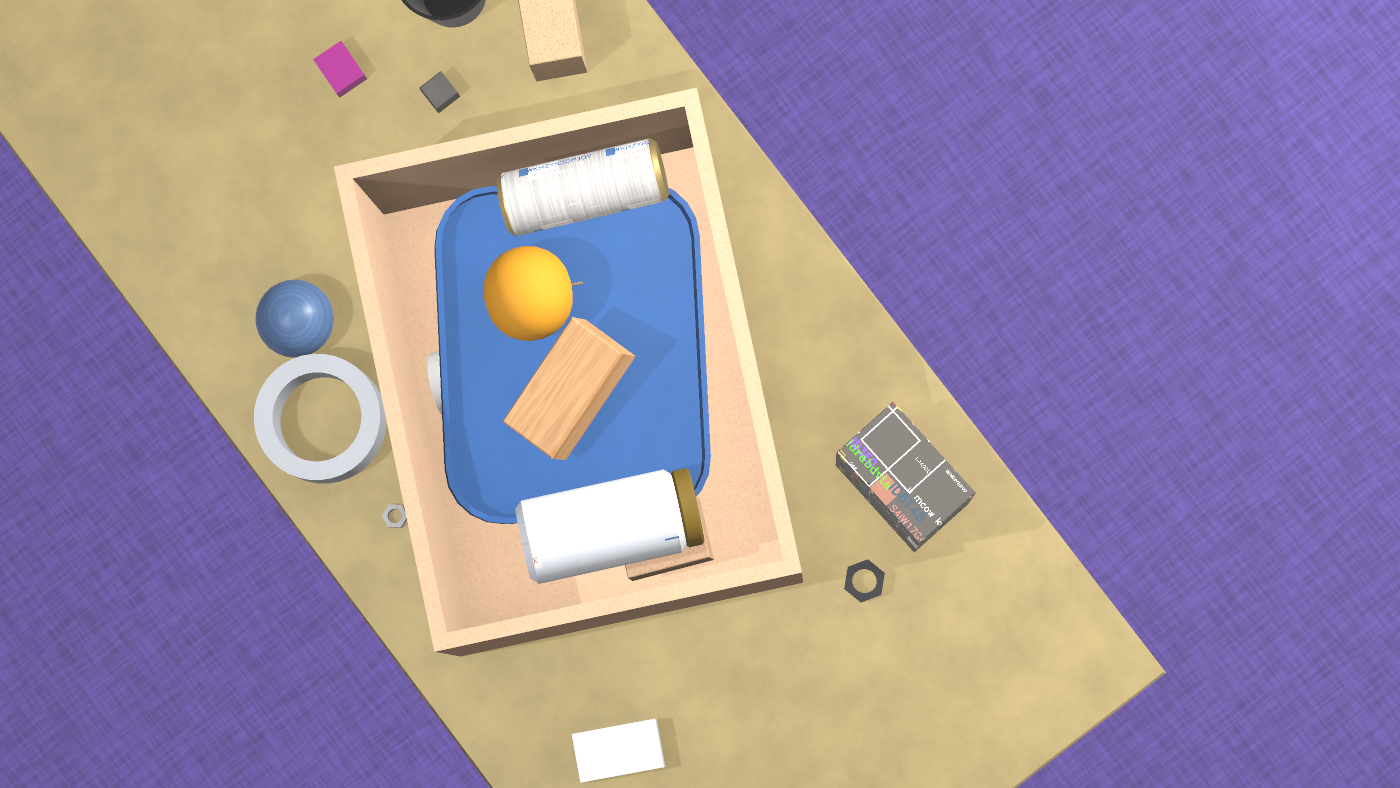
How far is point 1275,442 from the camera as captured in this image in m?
3.920

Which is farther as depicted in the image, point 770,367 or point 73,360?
point 73,360

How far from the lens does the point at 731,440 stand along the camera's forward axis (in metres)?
3.223

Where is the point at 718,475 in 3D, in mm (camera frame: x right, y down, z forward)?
(16, 70, 3220)

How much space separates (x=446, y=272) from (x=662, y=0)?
0.943 meters

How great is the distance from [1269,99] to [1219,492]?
0.418m

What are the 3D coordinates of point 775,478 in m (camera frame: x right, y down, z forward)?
(0.060, 0.068, 3.001)

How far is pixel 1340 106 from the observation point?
3.948 meters

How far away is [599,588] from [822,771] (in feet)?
0.807

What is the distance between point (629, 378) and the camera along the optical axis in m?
3.122

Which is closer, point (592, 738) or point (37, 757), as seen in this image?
point (592, 738)

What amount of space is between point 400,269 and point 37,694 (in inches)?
36.31

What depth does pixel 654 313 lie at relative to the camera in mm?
3128

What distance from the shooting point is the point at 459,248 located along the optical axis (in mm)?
3112

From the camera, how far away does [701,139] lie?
302.7 cm

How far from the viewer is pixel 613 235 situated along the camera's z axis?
123.15 inches

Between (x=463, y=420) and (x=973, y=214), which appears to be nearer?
(x=463, y=420)
